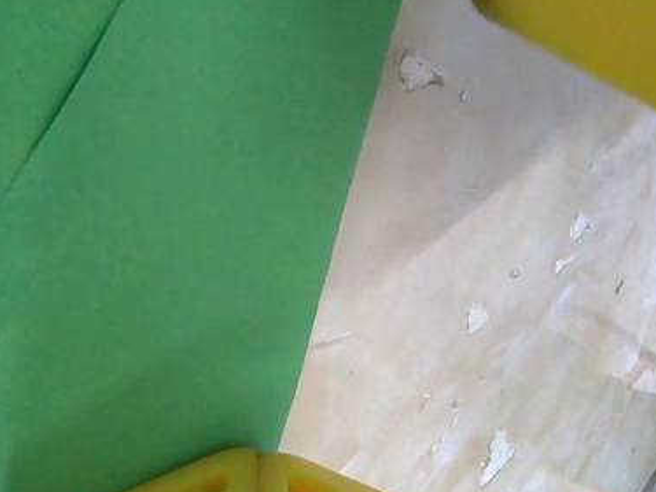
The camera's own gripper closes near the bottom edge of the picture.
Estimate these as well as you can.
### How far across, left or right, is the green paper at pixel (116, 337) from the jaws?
15mm left.

